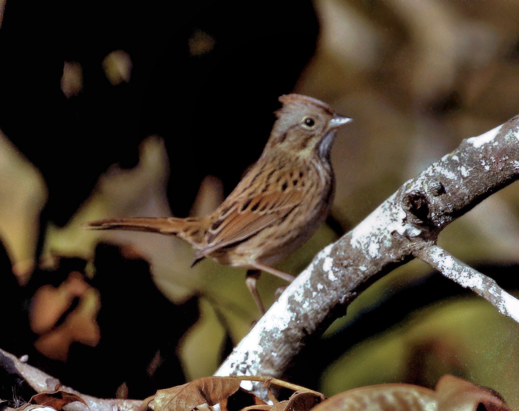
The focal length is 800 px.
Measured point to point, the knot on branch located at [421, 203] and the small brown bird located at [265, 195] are 0.094 m apart.
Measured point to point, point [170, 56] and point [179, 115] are 0.030 m apart.
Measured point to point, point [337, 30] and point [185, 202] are 0.113 m apart.
